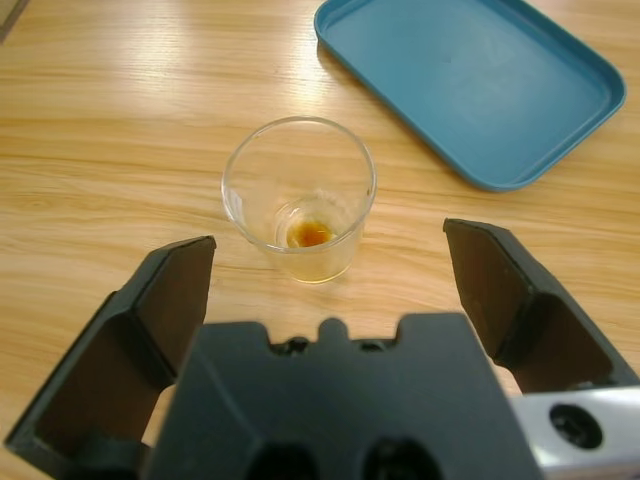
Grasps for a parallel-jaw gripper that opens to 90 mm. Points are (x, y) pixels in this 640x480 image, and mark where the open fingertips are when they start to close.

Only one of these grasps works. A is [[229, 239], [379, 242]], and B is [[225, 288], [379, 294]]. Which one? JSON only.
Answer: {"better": "A", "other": "slips"}

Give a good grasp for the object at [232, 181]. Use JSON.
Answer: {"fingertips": [[255, 249], [373, 218]]}

